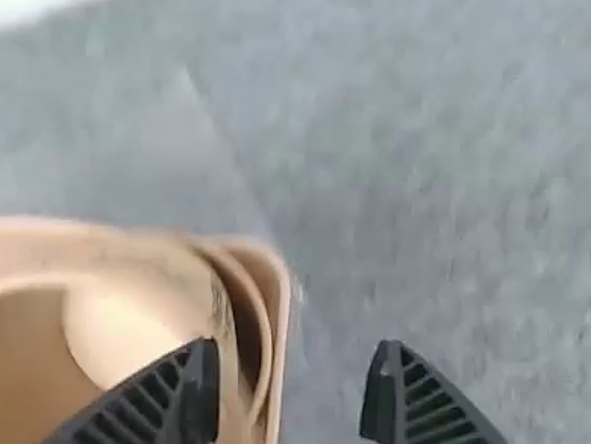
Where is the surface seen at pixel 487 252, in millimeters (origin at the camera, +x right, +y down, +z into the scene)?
(105, 17, 385)

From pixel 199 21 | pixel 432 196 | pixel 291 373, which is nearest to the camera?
pixel 291 373

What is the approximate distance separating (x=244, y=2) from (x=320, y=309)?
0.217 meters

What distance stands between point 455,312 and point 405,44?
177 mm

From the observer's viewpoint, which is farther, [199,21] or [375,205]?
[199,21]

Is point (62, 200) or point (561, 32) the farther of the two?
point (561, 32)

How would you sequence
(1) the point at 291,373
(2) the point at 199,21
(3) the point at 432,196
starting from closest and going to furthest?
1. (1) the point at 291,373
2. (3) the point at 432,196
3. (2) the point at 199,21

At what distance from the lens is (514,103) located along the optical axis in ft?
1.407

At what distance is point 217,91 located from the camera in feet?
1.404

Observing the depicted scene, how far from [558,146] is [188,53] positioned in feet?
0.759

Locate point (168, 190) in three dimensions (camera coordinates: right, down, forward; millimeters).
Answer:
(-74, -19, 398)

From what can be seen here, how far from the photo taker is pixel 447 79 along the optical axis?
0.435 meters

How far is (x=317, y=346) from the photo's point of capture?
36.0 centimetres

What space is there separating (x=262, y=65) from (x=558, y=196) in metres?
0.192

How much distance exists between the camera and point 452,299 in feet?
1.222

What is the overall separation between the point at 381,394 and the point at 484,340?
10.30 inches

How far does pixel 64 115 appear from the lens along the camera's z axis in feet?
1.372

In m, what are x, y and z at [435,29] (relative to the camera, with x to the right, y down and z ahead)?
(0.089, -0.122, 0.451)

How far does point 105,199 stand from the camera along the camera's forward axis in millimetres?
395

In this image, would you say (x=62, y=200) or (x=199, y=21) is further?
(x=199, y=21)

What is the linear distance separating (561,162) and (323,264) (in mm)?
153

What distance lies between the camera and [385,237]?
0.387m

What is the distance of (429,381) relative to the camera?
11.6 cm
